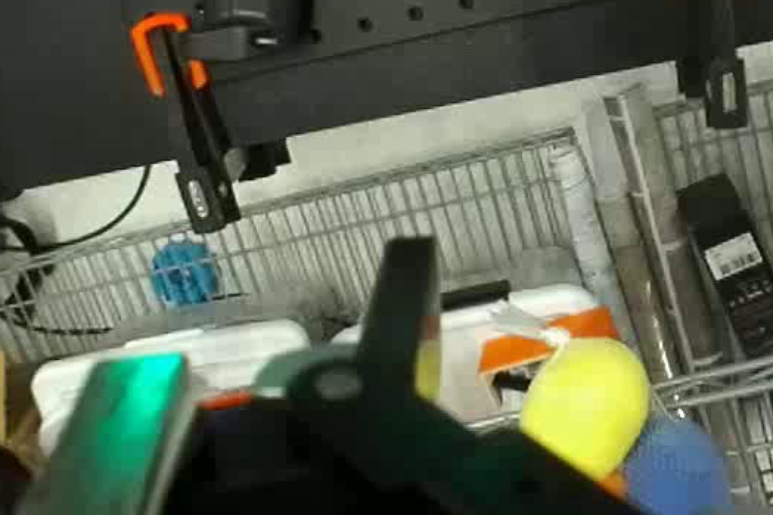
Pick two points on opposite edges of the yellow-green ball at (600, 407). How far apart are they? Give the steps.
Physical size ≈ 6.3 cm
Edge pixels: (542, 369), (640, 433)
Apparent size = √((640 − 542)² + (433 − 369)²) = 117 px
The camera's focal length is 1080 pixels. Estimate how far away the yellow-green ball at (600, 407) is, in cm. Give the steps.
Distance from the camera = focal length × physical size / apparent size = 1080 × 6.3 / 117 = 58.2 cm
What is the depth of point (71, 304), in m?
1.415
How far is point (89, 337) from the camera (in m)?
1.421
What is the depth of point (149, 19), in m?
0.527
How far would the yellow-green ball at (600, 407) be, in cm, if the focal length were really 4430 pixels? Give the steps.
Distance from the camera = focal length × physical size / apparent size = 4430 × 6.3 / 117 = 238.5 cm
